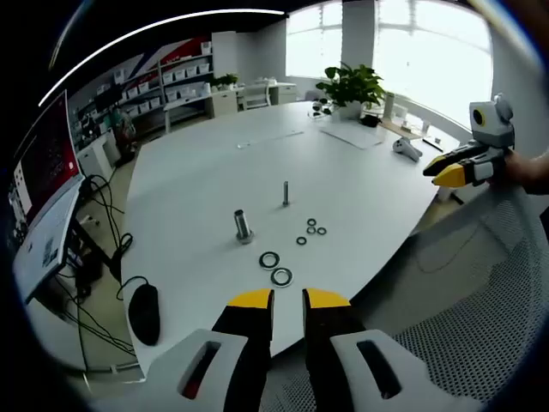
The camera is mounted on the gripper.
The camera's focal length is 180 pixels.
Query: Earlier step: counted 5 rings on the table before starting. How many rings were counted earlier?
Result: 5 rings were counted before starting.
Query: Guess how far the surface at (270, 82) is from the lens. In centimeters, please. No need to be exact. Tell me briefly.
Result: I'd estimate 303 centimeters.
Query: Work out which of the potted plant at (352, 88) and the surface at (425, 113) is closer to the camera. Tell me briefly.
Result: The potted plant at (352, 88) is closer to the camera.
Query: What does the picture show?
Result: A gripper with yellow-tipped fingers faces a white table holding metal rings and two upright metal parts, with a leafy plant, bright windows and shelves in the room behind.
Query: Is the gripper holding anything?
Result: No, its fingers are open and empty.
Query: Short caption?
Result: Gripper over a white table with metal parts
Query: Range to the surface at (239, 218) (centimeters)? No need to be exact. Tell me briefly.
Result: The depth is 29 centimeters.
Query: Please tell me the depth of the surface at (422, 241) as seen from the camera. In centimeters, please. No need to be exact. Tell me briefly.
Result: Depth: 30 centimeters.
